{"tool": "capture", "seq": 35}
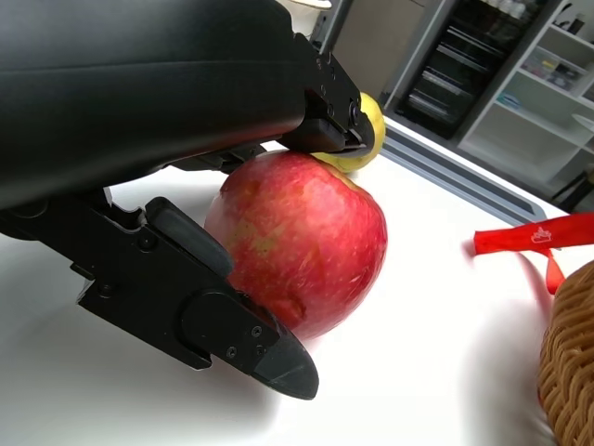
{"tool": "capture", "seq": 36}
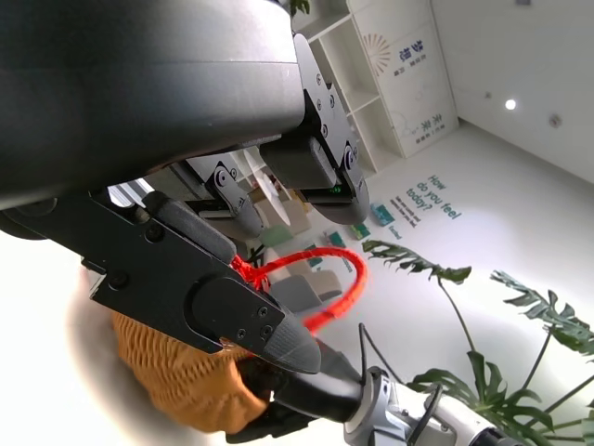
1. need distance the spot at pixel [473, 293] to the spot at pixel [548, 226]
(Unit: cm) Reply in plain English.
It's about 81.7 cm.
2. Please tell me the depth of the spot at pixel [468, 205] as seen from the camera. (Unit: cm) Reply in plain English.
About 337.7 cm from the camera.
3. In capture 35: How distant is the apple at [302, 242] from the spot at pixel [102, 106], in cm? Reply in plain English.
Roughly 7.1 cm.
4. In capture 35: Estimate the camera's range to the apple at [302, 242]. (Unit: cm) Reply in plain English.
Roughly 11.9 cm from the viewpoint.
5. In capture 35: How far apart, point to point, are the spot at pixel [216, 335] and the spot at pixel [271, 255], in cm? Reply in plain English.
My estimate is 3.2 cm.
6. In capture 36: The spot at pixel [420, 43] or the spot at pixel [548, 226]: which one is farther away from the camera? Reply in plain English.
The spot at pixel [420, 43] is farther.
